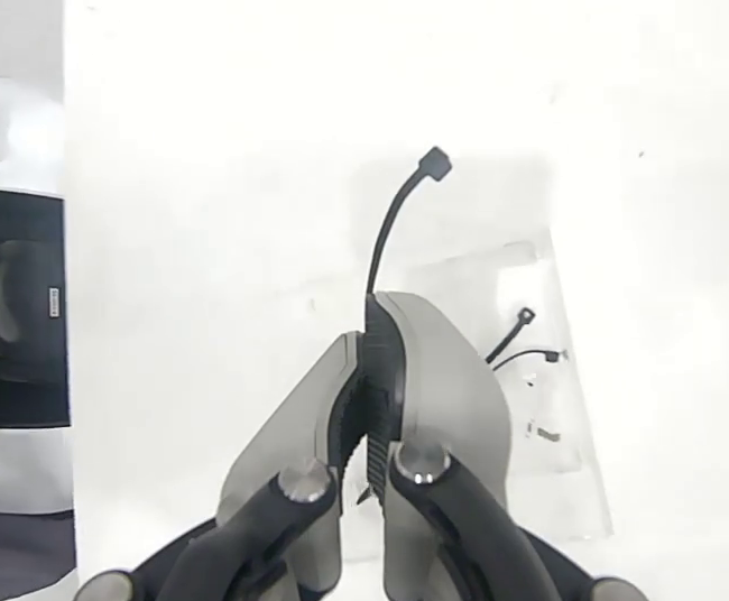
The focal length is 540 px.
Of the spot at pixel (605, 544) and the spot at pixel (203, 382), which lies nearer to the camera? The spot at pixel (605, 544).
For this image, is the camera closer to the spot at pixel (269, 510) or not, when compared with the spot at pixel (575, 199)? Yes.
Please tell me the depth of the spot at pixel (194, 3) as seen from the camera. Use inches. 8.3 inches.
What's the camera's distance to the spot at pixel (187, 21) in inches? 8.3 inches.
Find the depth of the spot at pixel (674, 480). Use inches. 7.3 inches.
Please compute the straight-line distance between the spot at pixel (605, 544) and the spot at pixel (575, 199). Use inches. 4.9 inches.
